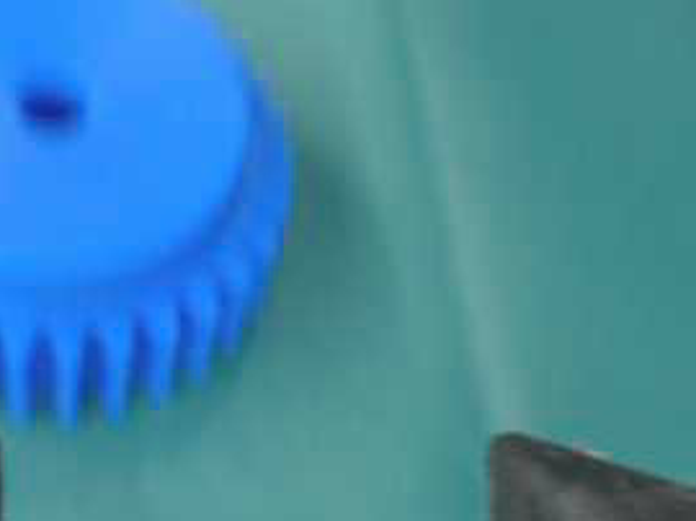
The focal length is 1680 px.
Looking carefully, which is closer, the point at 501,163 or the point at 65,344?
the point at 65,344

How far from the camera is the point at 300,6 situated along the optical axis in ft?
1.250

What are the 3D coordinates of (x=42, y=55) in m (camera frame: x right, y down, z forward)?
(-0.057, -0.038, 0.317)

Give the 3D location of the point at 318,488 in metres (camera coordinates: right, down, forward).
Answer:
(-0.006, 0.043, 0.314)

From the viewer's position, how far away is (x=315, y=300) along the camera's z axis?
0.338 metres

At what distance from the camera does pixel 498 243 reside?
0.352 metres

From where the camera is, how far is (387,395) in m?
0.328

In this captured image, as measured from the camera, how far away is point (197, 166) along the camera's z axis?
1.009 feet

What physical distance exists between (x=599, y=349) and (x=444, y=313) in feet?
0.105

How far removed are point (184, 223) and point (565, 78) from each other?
11.6 centimetres

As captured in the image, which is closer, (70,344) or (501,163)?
(70,344)

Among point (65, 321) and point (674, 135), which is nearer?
point (65, 321)

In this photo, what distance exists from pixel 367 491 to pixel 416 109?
0.308ft

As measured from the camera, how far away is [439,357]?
334 mm

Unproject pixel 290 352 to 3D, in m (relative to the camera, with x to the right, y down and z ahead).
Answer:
(-0.011, 0.018, 0.330)

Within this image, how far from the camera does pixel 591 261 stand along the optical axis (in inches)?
13.90

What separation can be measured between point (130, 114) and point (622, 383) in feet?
0.365

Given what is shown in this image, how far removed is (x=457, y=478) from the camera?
1.048 ft

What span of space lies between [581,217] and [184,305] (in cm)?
9.7

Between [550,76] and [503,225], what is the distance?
4.4 cm

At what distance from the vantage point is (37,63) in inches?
12.43
